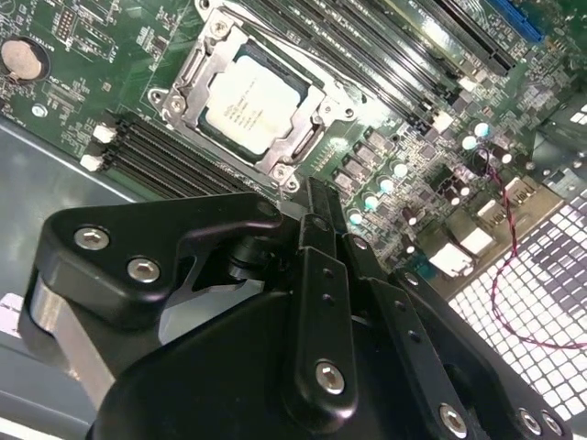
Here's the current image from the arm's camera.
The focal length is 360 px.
What's the depth to the surface at (236, 372)?
Around 6.4 centimetres.

What's the depth to the surface at (415, 139)?
Around 21.9 centimetres.

What's the depth to the surface at (272, 360)?
Around 6.9 centimetres.

What's the depth to the surface at (236, 249)?
Around 10.7 centimetres.

